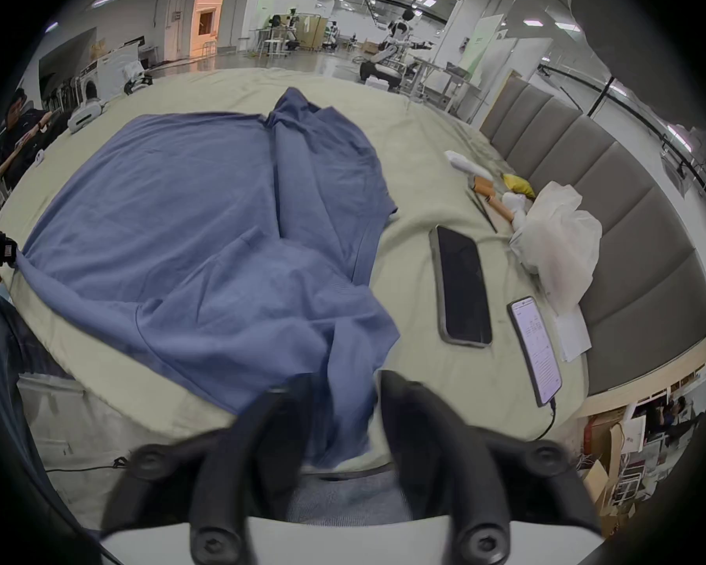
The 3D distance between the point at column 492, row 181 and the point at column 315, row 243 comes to 0.504 m.
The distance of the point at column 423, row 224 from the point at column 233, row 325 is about 0.265 m.
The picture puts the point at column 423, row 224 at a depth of 0.298 m.
